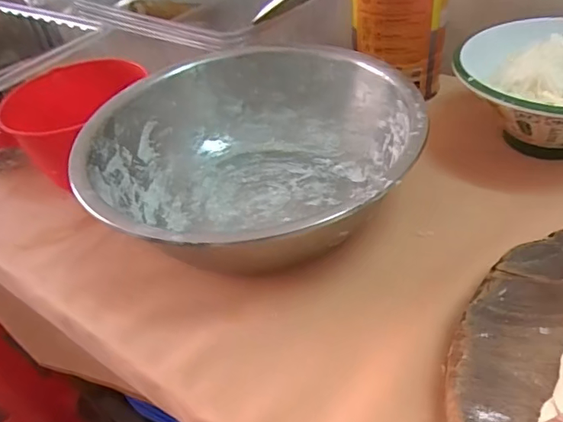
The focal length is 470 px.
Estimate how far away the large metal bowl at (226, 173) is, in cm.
52.3
